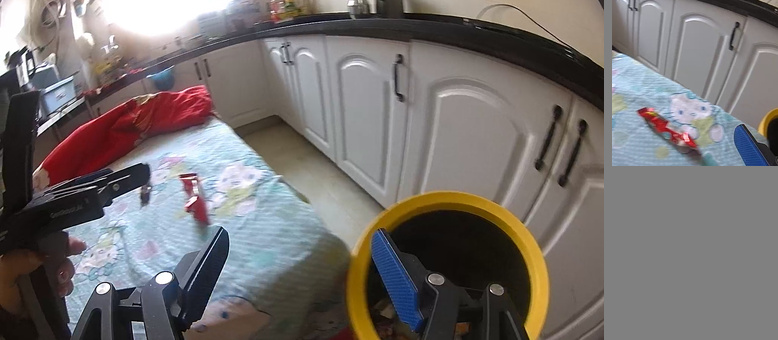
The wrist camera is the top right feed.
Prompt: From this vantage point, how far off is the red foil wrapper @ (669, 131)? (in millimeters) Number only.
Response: 202

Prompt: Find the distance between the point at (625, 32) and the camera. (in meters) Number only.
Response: 1.122

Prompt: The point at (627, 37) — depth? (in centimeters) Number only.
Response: 112.6

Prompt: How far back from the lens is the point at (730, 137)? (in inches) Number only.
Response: 9.2

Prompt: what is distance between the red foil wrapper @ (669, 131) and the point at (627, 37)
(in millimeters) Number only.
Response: 1138

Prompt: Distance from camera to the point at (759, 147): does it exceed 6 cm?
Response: yep

